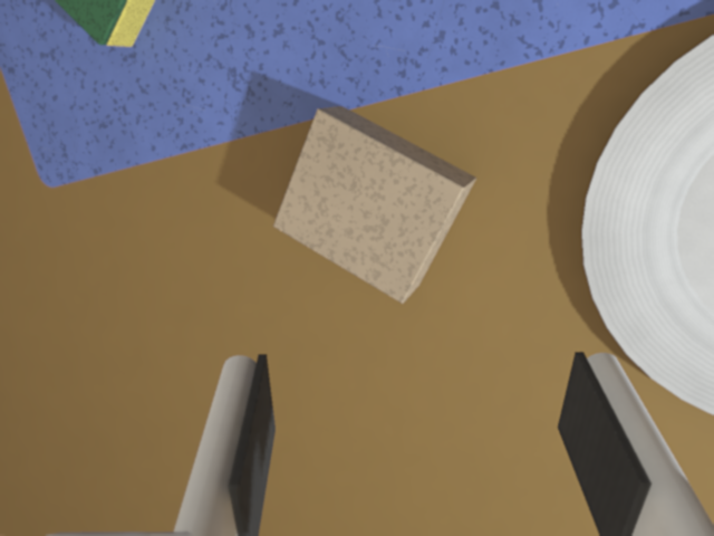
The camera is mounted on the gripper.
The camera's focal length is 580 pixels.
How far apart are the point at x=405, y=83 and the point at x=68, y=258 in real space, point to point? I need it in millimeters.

354 millimeters or so.

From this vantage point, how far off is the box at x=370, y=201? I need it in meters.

Roughly 0.356 meters from the viewpoint.

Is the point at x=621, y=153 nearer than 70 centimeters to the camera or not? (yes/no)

yes

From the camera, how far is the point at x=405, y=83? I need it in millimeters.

Estimated at 366 millimeters.

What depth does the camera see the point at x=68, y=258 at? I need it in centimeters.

Depth: 52.9 centimeters.

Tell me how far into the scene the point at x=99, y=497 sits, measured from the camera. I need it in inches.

The point at x=99, y=497 sits about 24.4 inches away.

